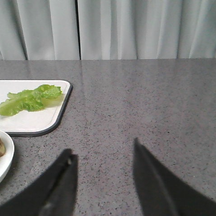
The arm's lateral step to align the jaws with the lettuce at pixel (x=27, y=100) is 6.8 inches left.
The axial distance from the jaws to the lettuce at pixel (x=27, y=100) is 15.0 inches.
